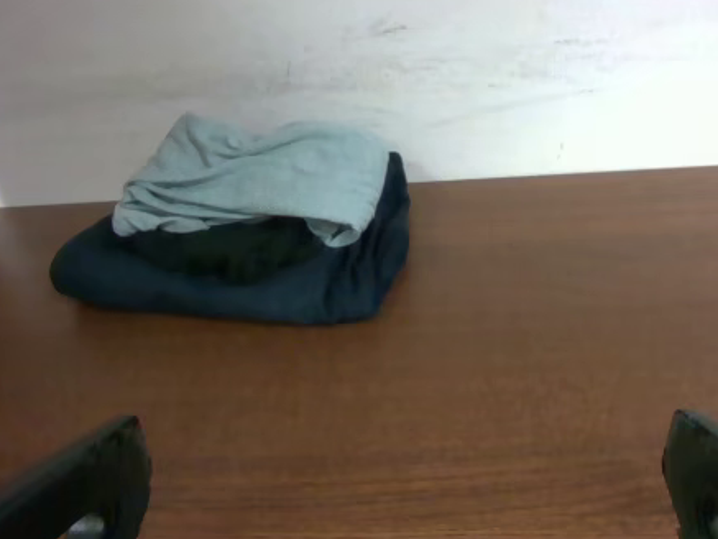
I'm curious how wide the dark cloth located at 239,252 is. 45mm
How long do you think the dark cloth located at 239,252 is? 138mm
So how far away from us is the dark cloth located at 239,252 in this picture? 407mm
